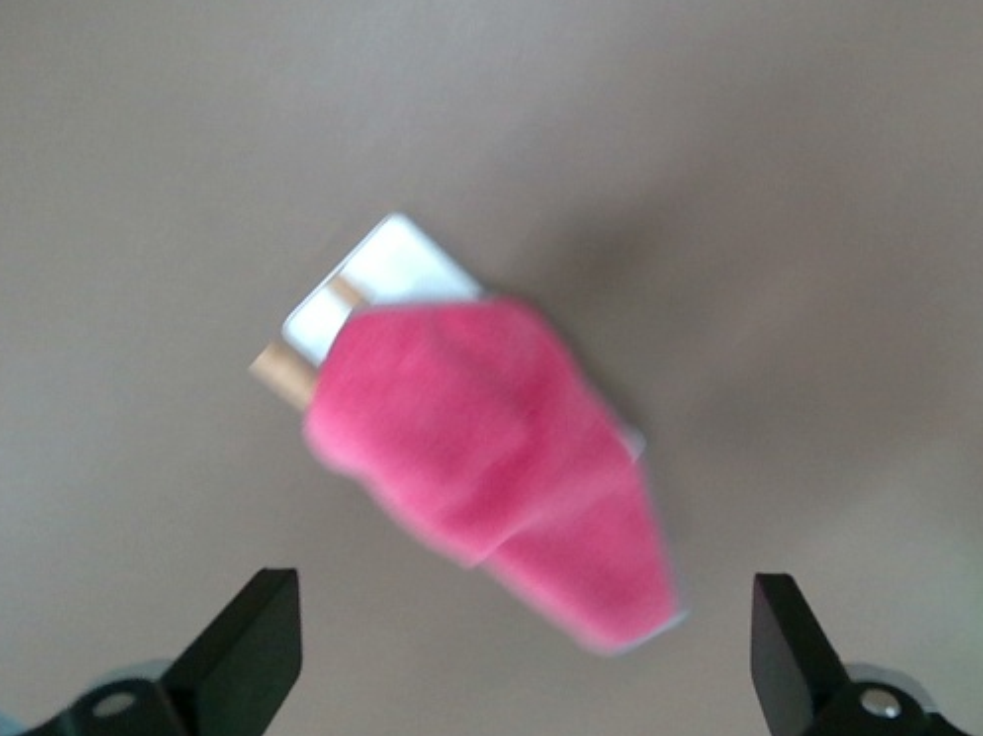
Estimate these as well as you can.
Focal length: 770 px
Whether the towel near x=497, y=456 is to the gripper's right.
no
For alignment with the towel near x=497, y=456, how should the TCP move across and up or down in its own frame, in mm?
33 mm left and 42 mm down.
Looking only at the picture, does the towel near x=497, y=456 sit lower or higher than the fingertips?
Higher.
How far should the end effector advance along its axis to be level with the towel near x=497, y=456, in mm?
237 mm forward.
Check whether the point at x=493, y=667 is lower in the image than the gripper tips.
Yes.
